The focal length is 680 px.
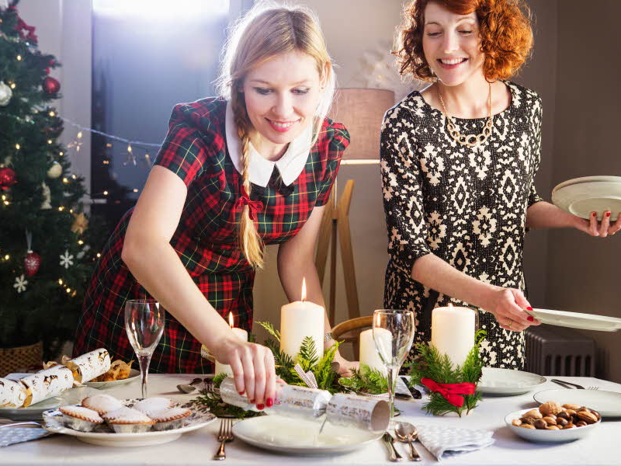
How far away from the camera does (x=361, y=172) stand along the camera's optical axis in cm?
381

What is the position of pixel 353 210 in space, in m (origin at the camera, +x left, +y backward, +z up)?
(-0.24, -3.83, 0.13)

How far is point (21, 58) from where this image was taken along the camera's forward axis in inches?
122

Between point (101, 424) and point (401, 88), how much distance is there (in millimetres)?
3058

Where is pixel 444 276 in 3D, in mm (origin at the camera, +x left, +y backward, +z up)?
(-303, -1540, -98)

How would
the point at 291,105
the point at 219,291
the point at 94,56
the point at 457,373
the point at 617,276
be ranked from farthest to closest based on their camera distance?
1. the point at 94,56
2. the point at 617,276
3. the point at 219,291
4. the point at 291,105
5. the point at 457,373

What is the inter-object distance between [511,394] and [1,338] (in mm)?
2547

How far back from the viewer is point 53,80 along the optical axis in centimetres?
318

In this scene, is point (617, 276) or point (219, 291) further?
point (617, 276)

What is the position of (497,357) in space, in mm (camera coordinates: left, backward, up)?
(-498, -1807, -331)

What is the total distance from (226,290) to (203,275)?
0.07m

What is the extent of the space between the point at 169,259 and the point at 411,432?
1.64ft

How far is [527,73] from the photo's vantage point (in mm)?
3570

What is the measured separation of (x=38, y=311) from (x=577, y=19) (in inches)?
114

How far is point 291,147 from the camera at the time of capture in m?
1.51

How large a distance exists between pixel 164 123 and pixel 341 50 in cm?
111

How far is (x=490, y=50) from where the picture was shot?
1.69 metres

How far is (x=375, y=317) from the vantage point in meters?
1.03

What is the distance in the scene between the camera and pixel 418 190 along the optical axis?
172 cm

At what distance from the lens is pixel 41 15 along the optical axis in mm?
3813

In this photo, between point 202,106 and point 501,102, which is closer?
point 202,106

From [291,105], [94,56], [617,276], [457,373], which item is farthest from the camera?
[94,56]
